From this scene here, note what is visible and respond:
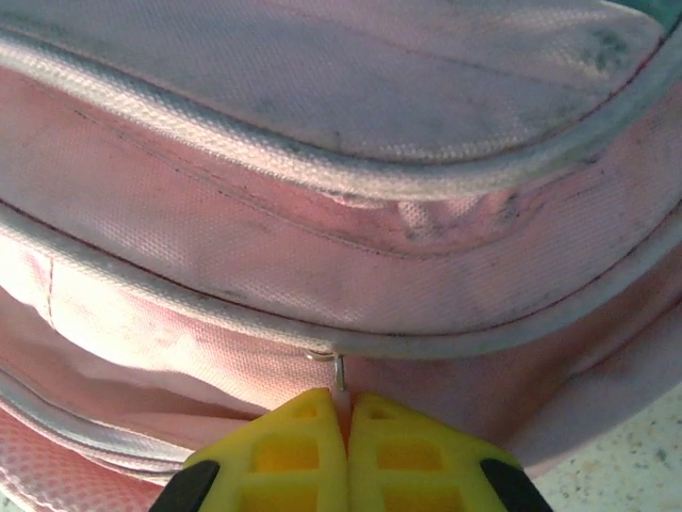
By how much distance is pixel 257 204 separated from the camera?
3.32 inches

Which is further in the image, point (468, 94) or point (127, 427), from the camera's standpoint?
point (127, 427)

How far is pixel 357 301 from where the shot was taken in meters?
0.08

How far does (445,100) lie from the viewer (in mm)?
76

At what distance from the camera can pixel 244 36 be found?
2.99 inches

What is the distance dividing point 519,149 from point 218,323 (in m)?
0.07

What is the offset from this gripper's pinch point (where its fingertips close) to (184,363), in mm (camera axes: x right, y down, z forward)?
(-38, -10, 5)

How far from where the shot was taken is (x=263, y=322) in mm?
83

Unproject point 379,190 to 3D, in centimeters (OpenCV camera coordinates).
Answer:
(0.6, -1.2, 7.1)

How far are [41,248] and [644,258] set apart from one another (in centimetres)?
12.2

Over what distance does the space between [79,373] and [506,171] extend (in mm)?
117

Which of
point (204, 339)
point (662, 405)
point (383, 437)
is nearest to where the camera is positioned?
point (383, 437)

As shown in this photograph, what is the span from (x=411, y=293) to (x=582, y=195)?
0.132 ft

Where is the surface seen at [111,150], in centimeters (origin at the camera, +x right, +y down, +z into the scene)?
(-4.8, -2.3, 8.6)

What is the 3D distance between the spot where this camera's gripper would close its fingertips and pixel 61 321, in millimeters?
73

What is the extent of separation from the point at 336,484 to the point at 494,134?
0.06 m

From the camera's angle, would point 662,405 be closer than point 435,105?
No

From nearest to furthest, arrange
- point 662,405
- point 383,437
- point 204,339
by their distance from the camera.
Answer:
point 383,437, point 204,339, point 662,405

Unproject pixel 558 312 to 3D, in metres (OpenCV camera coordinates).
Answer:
(0.044, 0.011, 0.085)

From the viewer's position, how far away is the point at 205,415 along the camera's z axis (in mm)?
110

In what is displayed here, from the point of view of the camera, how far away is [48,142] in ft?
0.28

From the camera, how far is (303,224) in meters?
0.08

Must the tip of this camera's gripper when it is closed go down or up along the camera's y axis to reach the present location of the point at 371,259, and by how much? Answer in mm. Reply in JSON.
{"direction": "up", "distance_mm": 35}

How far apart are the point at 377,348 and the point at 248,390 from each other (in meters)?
0.03

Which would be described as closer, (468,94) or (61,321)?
(468,94)

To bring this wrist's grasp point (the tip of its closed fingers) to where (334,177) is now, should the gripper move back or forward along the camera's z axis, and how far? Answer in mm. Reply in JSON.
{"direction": "back", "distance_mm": 23}

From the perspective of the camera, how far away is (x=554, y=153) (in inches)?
2.88
